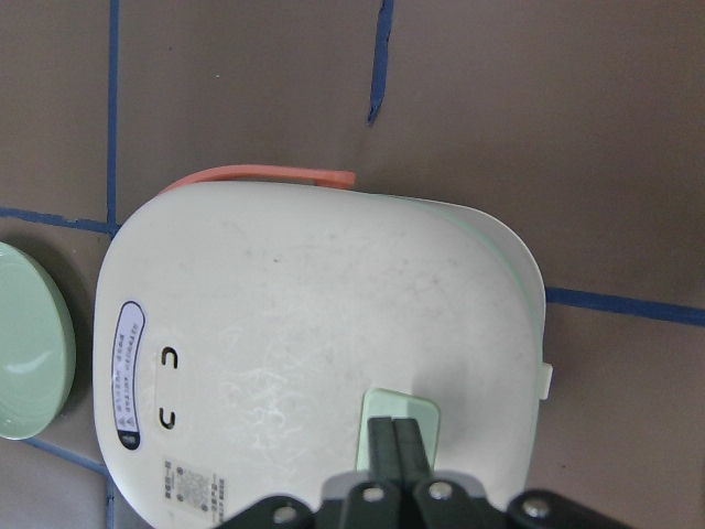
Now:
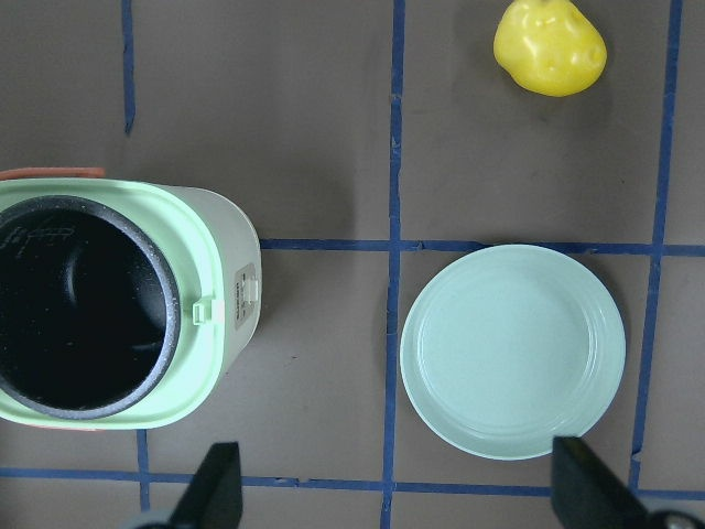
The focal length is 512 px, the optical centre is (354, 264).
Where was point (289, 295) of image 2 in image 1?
[570, 375]
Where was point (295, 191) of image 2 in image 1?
[607, 220]
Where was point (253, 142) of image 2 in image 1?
[549, 142]
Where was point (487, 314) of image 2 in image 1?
out of view
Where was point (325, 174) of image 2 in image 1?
[664, 199]
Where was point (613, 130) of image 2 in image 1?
out of view
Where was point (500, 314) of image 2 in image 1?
out of view
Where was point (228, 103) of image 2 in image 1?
[519, 82]
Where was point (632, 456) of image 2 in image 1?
out of view
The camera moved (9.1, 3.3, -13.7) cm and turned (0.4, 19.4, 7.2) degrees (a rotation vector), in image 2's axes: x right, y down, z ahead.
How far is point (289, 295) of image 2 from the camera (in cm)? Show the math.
Same point in image 1: (570, 375)
Lens distortion: small
With the camera's turn undone = (570, 375) rotated by (-0.4, -19.4, -7.2) degrees = (397, 354)
Shift in x = 397 - 289 = 108 px
Pixels from centre = 397 - 354 = 43 px
Depth = (focal length * move right - pixels from centre * move ahead) / shift = (512 * 9.1 - 43 * (-13.7)) / 108 = (4659.2 - (-589.1)) / 108 = 5248.3 / 108 = 48.6 cm
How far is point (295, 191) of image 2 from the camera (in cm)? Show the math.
Same point in image 1: (607, 220)
Lens distortion: small
With the camera's turn undone = (607, 220) rotated by (-0.4, -19.4, -7.2) degrees = (410, 210)
Shift in x = 410 - 295 = 115 px
Pixels from centre = 410 - 354 = 56 px
Depth = (focal length * move right - pixels from centre * move ahead) / shift = (512 * 9.1 - 56 * (-13.7)) / 115 = (4659.2 - (-767.2)) / 115 = 5426.4 / 115 = 47.2 cm
